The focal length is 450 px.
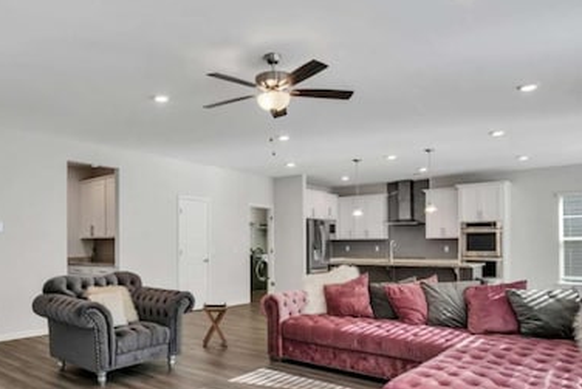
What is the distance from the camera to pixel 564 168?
986 centimetres

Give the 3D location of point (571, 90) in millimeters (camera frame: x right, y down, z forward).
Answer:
(2659, -957, 5075)

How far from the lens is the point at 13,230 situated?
5.25 meters

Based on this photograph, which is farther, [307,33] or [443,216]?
[443,216]

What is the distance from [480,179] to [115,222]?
768 cm

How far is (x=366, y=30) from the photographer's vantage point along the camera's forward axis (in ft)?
11.4

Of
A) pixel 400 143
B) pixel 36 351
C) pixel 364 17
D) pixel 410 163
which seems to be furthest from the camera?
pixel 410 163

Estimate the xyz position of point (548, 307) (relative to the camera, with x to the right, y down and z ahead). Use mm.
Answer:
(2112, 977, 4107)

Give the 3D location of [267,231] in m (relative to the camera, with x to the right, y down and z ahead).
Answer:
(-0.61, 0.90, 10.61)

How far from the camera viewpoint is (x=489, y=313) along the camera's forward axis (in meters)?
4.25

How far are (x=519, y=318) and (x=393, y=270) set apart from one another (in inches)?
199

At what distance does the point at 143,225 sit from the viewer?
698 cm

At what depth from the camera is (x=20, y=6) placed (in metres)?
2.76

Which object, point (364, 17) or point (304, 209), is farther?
point (304, 209)

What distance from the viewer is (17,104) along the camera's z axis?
14.8 feet

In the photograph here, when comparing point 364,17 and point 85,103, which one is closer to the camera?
point 364,17

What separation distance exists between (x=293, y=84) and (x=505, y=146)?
17.6 feet

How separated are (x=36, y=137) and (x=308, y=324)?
14.1 ft

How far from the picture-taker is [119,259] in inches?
259

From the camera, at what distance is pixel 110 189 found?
23.3 ft

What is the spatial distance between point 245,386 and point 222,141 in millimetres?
3805

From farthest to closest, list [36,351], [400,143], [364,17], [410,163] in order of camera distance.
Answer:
1. [410,163]
2. [400,143]
3. [36,351]
4. [364,17]

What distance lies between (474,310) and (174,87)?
345 cm
